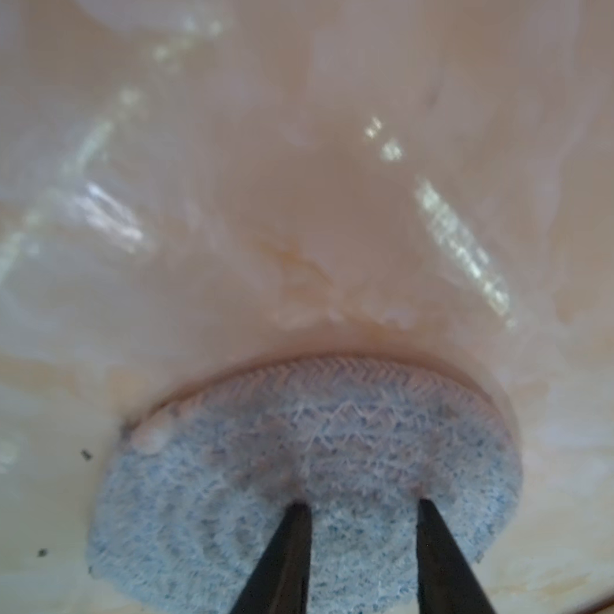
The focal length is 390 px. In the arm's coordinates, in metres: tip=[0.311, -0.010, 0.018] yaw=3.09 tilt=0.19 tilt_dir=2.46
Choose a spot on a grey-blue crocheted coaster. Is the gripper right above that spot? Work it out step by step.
Grey-blue crocheted coaster: at (326, 425)
Going straight down, the gripper lands at: (364, 515)
Offset right in the picture ≈ -0.008 m
Offset up in the picture ≈ 0.030 m
Picture right, in the arm's axes = (cos(yaw), sin(yaw)) = (cos(3.09), sin(3.09)) = (-0.999, 0.052)
Picture up, in the arm's axes = (-sin(yaw), cos(yaw)) = (-0.052, -0.999)
Move = offset right × picture right + offset up × picture up = -0.008 × (-0.999, 0.052) + 0.030 × (-0.052, -0.999) = (0.006, -0.030) m
Target = tip + move = (0.311, -0.010) + (0.006, -0.030) = (0.317, -0.040) m
Length of the move = √(0.006² + (-0.030)²) = 0.031 m
Lined up (within 0.02 m)? 0.031 ≥ 0.02, so no
